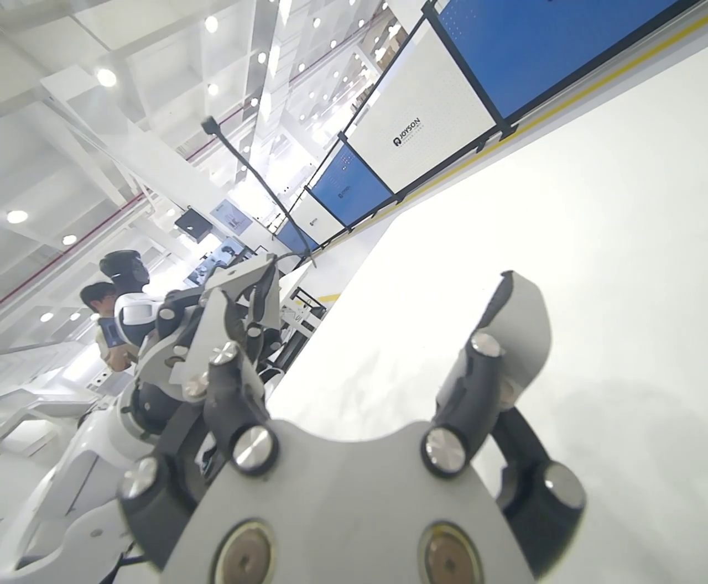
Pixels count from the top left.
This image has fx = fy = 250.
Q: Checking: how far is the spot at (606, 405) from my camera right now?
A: The depth is 0.140 m.
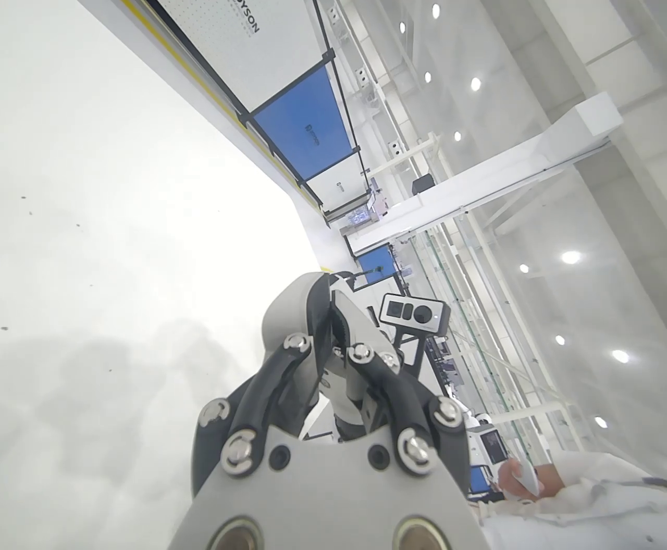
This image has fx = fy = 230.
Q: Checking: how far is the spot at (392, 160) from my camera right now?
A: The depth is 4.055 m.
